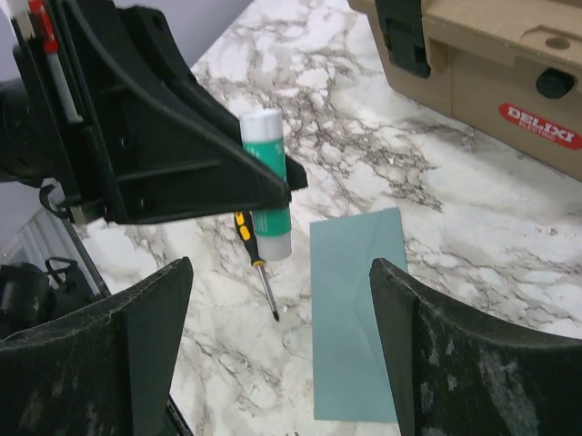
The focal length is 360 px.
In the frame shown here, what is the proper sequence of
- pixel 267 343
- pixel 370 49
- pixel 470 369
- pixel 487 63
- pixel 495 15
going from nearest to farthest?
pixel 470 369, pixel 495 15, pixel 487 63, pixel 267 343, pixel 370 49

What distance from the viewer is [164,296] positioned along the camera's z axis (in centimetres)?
11.7

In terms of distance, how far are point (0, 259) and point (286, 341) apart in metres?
0.632

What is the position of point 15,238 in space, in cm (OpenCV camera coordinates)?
(-54.8, 3.5, 69.5)

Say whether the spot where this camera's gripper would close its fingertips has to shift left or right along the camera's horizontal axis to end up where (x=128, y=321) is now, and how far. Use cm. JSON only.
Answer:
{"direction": "left", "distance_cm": 3.7}

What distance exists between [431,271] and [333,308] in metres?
0.113

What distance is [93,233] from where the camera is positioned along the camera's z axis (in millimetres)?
612

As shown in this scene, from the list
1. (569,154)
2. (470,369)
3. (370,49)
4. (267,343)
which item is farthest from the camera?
(370,49)

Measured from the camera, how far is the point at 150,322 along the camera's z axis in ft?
0.350

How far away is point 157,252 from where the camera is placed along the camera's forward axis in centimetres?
53.5

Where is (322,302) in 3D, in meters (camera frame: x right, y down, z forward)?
(0.032, 0.093, 0.406)

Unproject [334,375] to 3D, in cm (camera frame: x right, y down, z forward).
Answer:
(4.2, 16.1, 36.9)

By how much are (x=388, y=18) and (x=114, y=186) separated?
0.914 ft

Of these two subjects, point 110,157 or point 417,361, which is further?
point 110,157

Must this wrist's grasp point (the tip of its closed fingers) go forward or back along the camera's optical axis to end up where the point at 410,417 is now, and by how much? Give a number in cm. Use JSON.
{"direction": "back", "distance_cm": 5.0}

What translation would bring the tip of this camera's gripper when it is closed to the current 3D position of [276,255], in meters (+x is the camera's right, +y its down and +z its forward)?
(-0.003, -0.002, 0.031)

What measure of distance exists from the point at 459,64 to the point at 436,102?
89 mm

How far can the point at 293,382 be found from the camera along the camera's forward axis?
0.385 m

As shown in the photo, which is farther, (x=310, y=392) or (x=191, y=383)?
(x=191, y=383)

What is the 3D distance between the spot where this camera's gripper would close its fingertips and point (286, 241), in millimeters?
33

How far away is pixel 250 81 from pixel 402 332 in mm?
578

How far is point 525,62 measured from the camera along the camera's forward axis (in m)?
0.269

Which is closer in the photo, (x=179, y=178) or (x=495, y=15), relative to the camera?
(x=179, y=178)

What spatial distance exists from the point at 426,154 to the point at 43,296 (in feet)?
1.707

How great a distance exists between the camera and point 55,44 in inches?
5.74

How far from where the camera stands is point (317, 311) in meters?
0.404

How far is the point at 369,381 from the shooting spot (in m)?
0.353
